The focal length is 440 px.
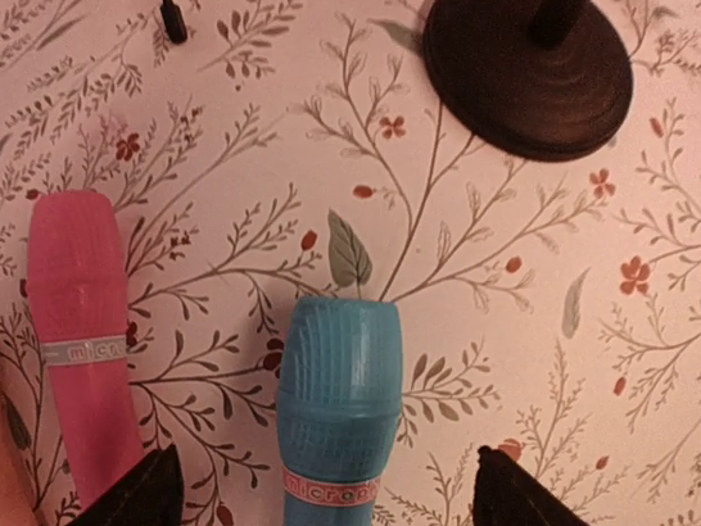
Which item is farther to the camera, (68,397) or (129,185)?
(129,185)

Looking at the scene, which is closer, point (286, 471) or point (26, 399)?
point (286, 471)

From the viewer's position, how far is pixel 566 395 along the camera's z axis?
0.561 ft

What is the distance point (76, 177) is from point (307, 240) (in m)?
0.125

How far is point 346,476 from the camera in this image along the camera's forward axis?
0.439 feet

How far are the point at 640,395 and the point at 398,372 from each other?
0.125 m

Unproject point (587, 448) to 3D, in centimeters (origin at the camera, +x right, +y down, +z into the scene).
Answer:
(10.8, 8.4, 16.7)

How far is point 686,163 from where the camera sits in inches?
7.19

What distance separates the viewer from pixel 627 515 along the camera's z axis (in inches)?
6.36

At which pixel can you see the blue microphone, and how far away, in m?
(335, 447), 0.133 m

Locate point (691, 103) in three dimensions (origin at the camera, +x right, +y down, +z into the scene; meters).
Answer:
(0.196, -0.089, 0.187)

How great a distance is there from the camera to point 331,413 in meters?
0.133

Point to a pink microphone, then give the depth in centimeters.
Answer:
(82, 338), 14.3 centimeters

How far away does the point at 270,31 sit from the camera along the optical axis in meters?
0.196

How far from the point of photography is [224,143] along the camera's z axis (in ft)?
0.619

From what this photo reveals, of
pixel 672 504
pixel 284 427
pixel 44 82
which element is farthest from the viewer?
pixel 44 82

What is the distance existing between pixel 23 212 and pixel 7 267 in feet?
0.103

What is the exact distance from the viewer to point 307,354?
0.455ft
